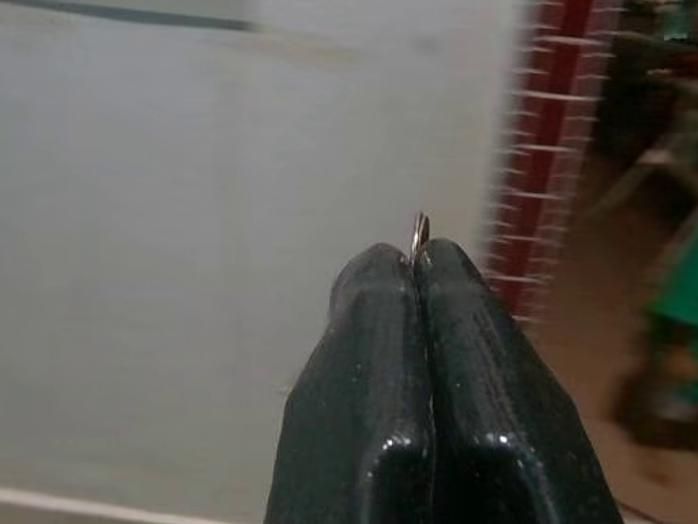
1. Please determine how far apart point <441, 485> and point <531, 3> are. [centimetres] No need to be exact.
60 cm
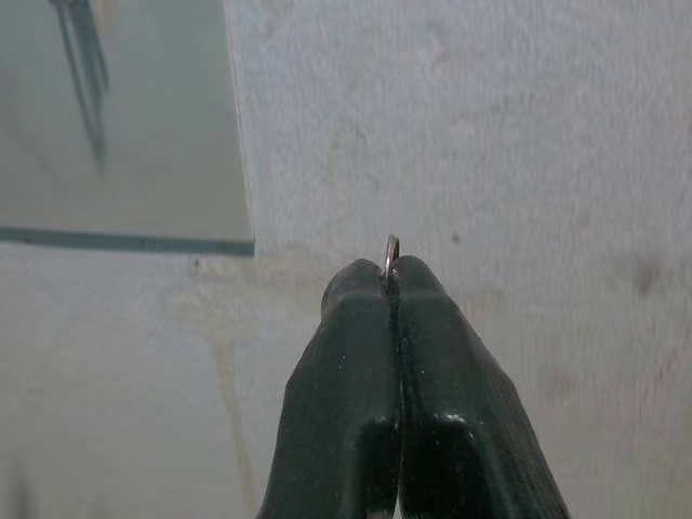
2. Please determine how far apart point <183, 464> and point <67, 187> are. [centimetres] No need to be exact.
20 cm
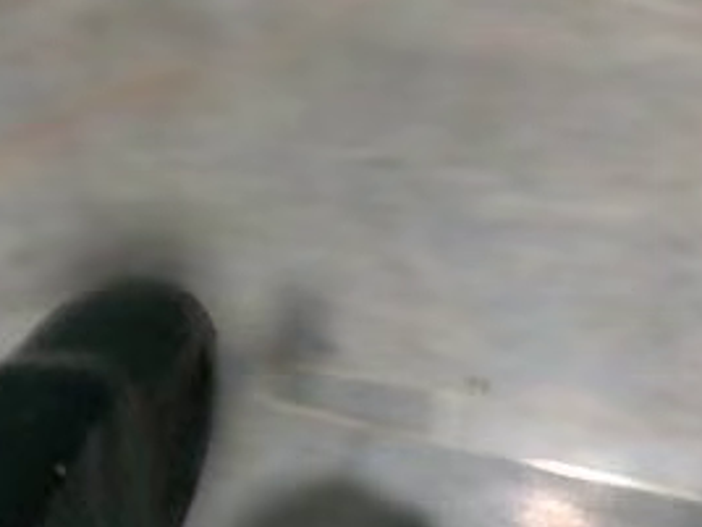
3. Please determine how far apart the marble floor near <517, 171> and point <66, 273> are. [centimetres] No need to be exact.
29 cm
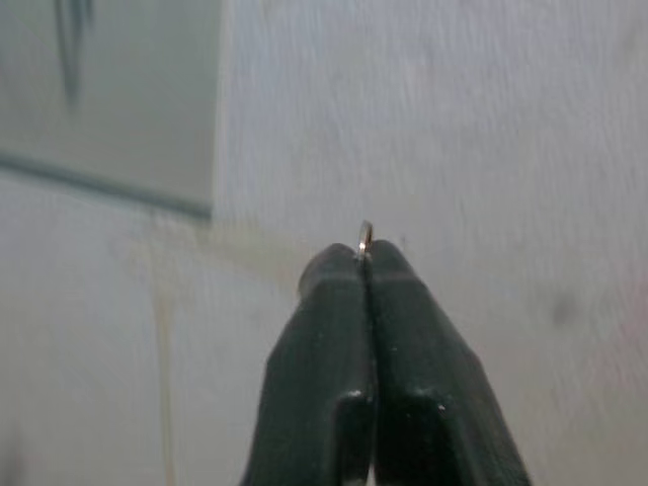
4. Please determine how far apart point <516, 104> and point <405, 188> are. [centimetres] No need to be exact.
6 cm
